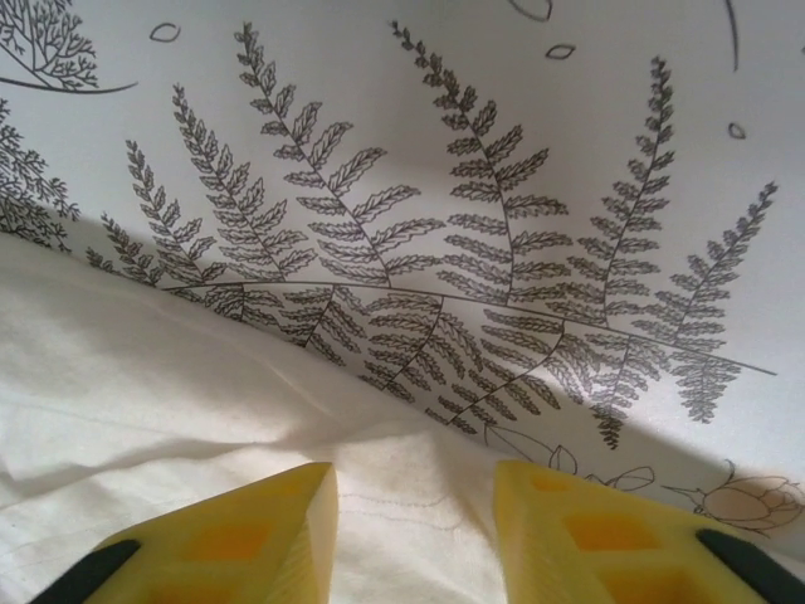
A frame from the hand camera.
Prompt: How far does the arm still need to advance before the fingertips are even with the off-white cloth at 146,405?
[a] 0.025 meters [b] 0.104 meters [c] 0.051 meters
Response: a

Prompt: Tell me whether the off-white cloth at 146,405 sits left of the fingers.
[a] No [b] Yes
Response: b

